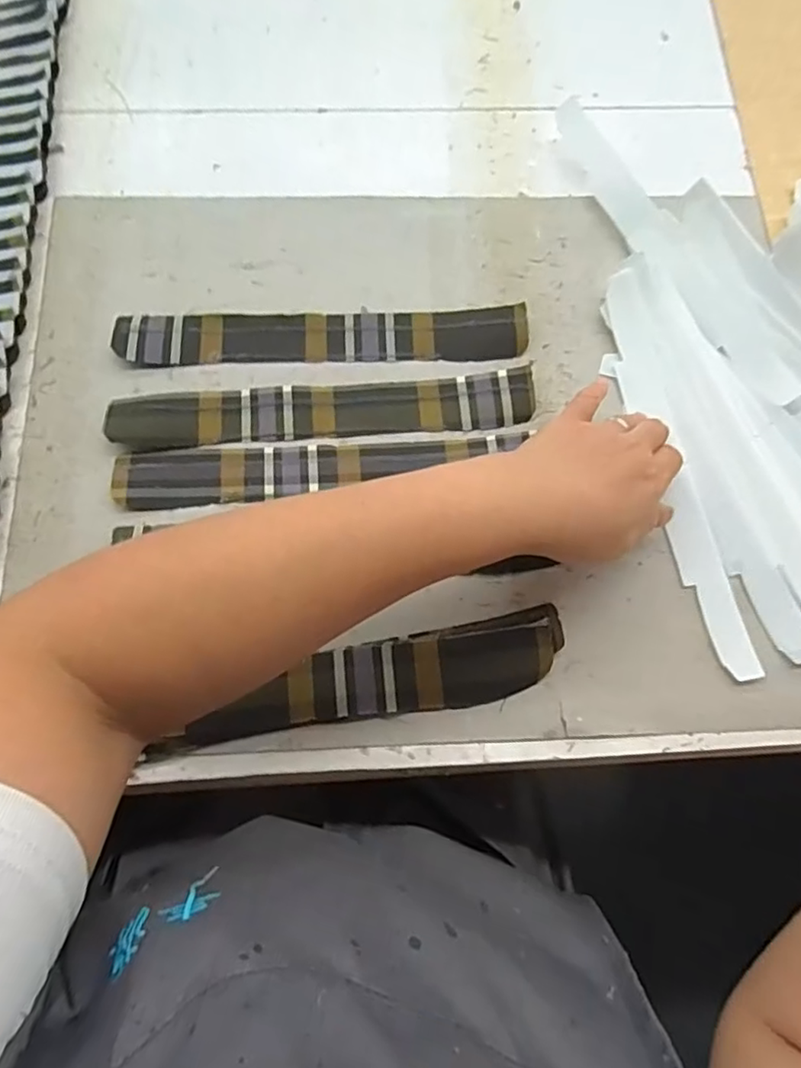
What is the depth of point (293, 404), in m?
0.38
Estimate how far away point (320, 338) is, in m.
0.39
